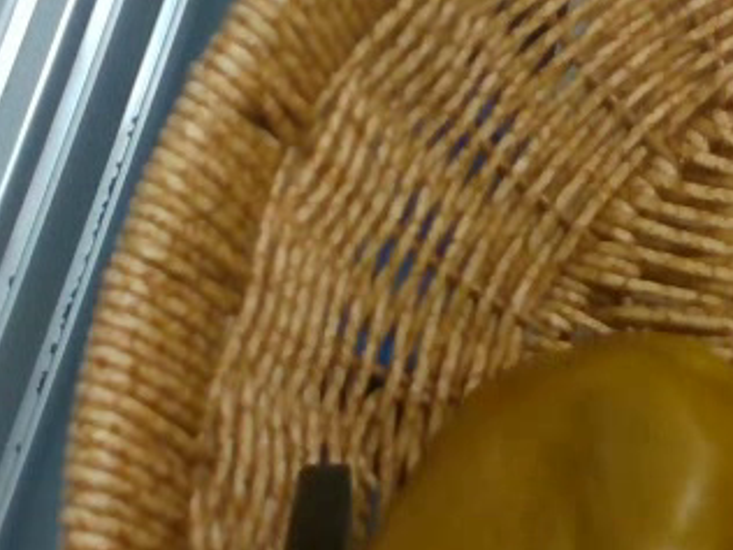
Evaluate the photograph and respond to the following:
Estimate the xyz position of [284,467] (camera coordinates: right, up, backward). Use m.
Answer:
(-0.013, -0.030, -0.221)

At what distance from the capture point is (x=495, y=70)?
9.28 inches

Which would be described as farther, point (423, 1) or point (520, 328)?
point (520, 328)

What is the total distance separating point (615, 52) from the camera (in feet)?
0.79

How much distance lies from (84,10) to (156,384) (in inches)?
8.56

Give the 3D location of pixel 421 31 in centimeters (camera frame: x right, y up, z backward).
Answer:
(0.9, 3.9, -22.4)

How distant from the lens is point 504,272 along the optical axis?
24.2 centimetres

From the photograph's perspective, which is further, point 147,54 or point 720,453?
point 147,54

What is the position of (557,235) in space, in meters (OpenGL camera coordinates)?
(0.034, 0.007, -0.245)

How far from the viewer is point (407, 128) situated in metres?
0.23

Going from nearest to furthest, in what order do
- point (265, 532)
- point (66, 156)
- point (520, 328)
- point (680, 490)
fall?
point (680, 490), point (265, 532), point (520, 328), point (66, 156)

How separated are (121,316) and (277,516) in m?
0.05

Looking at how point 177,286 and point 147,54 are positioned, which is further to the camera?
point 147,54

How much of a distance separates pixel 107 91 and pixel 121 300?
21.6 centimetres

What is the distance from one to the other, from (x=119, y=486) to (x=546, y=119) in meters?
0.10

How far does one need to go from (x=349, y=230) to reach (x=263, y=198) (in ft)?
0.07

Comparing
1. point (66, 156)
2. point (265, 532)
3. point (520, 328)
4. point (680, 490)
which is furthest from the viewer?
point (66, 156)

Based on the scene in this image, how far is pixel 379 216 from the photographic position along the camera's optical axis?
0.23 meters

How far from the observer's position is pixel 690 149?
0.803ft

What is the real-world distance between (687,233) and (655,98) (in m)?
0.03

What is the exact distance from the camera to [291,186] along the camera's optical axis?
217 millimetres

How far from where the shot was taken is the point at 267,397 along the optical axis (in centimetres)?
21.9

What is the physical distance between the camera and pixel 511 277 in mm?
243
